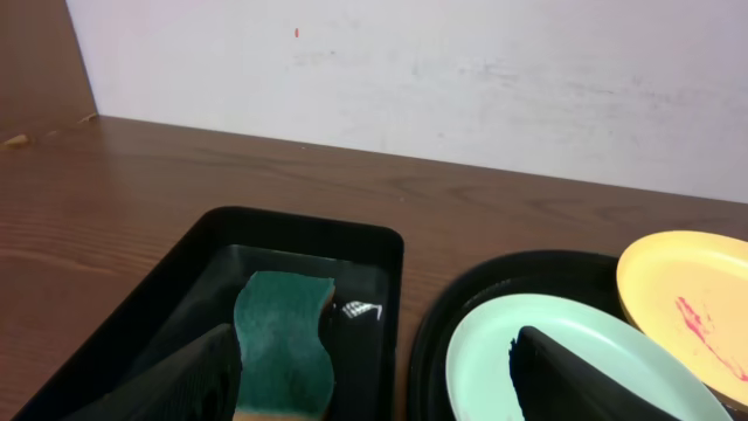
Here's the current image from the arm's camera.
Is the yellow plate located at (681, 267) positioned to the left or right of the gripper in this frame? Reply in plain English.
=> right
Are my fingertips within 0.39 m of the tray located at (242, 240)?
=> yes
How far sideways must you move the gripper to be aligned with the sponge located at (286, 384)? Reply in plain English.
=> I'd say 0.054 m left.
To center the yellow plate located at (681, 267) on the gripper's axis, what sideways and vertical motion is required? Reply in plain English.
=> It's 0.299 m right and 0.139 m down in the gripper's frame.
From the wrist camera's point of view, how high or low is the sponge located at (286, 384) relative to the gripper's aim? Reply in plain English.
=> It's 0.121 m down.
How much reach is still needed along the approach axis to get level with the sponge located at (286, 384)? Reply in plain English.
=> Approx. 0.087 m.
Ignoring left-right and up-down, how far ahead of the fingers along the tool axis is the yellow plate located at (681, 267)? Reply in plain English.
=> Roughly 0.237 m.
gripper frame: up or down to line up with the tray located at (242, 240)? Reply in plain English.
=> In the tool frame, the vertical direction toward the tray located at (242, 240) is down.
